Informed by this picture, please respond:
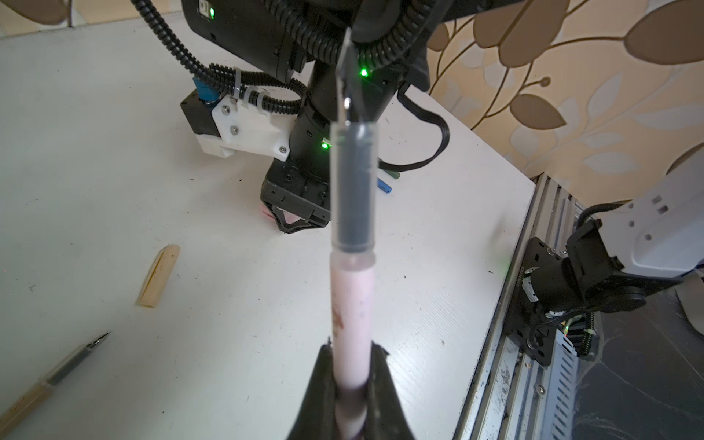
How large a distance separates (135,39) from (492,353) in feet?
2.21

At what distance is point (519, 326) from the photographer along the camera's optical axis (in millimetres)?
340

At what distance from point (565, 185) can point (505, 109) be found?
21.6 cm

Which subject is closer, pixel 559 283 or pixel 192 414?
pixel 192 414

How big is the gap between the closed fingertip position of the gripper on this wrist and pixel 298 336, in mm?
187

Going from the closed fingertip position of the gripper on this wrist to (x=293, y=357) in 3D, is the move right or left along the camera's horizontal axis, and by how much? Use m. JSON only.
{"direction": "left", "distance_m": 0.059}

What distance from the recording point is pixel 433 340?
305mm

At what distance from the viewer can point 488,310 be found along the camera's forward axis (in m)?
0.35

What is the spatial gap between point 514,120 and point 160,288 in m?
0.69

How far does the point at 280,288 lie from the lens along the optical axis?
0.28m

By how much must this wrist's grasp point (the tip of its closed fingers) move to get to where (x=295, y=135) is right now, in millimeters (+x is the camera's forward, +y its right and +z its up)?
(102, -44, 113)

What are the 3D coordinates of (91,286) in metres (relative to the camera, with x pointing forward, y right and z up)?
(0.227, -0.242, -0.058)

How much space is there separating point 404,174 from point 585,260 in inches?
10.30

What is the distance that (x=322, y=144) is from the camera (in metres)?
0.18

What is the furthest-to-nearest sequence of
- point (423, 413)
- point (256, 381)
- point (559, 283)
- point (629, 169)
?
1. point (629, 169)
2. point (559, 283)
3. point (423, 413)
4. point (256, 381)

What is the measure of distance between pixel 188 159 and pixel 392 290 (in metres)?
0.31

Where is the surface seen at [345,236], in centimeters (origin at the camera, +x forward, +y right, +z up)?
(5.7, -0.2, -0.4)

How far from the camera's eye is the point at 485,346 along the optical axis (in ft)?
1.07

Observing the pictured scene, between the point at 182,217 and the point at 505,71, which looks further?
the point at 505,71

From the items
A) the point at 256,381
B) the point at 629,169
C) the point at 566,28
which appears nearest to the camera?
the point at 256,381

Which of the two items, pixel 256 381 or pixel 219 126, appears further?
pixel 256 381

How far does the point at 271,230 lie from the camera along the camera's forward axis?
30.4 centimetres

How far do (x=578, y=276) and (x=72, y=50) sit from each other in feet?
2.39

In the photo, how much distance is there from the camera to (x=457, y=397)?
0.929 ft

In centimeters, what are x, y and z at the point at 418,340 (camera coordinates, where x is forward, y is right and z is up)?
(29.9, 8.1, -13.7)

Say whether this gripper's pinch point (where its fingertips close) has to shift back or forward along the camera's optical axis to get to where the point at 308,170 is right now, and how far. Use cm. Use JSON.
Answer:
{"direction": "forward", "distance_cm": 11.3}

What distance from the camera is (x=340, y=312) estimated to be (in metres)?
0.06
